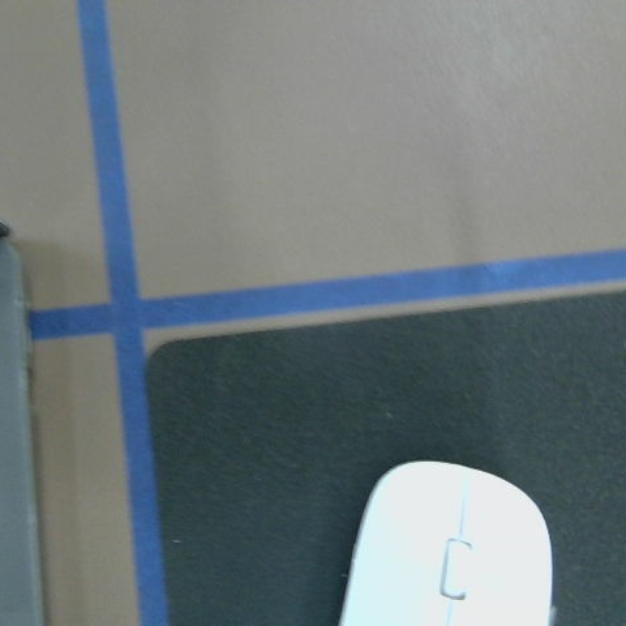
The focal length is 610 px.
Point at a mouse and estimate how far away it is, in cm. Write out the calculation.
Position in the image: (451, 551)
Opposite edges: (356, 543), (549, 543)
Apparent span = 549 - 356 = 193 px
True span ≈ 5.7 cm
Depth = focal length × true span / apparent span = 610 × 5.7 / 193 = 18.0 cm
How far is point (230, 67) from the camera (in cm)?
20.6
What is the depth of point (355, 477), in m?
0.195
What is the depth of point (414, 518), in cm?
17.9
